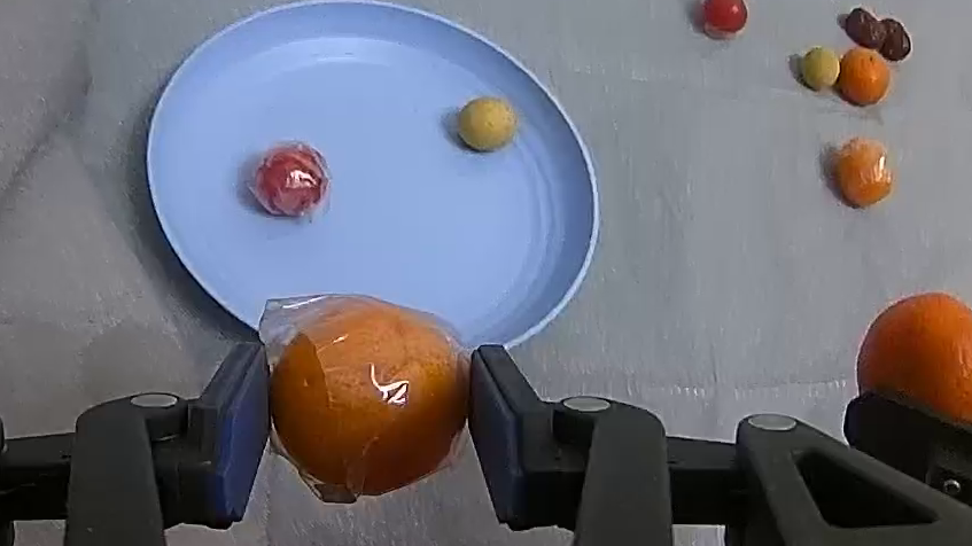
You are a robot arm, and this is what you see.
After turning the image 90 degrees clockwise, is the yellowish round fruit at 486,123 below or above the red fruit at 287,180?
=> below
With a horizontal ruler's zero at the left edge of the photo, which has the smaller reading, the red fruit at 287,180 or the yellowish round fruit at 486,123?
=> the red fruit
